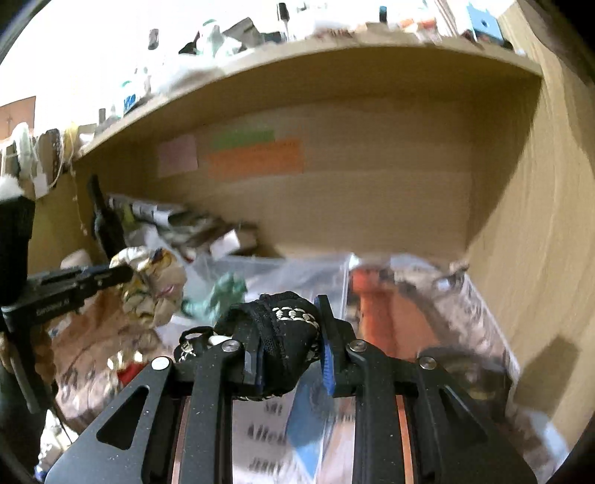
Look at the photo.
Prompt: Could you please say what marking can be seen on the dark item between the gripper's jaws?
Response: It has a pale, chain-like decorative pattern on it.

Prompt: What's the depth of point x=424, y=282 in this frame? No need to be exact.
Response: About 391 mm from the camera.

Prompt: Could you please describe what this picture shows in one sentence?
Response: A gripper holds a bunched-up dark item in front of a cluttered desk area, with a curved shelf full of small objects above.

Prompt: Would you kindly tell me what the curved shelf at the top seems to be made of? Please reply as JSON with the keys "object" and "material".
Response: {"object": "curved shelf", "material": "wood or wood-effect board"}

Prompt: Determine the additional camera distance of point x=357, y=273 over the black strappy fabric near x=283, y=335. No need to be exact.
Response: It's 344 mm deeper.

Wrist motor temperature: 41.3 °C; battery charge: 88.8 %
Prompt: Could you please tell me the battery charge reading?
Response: It is 88.8 %.

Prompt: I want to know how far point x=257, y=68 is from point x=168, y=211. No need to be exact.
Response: roughly 322 mm

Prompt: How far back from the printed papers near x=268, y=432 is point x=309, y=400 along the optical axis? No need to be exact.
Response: Around 34 mm, I think.

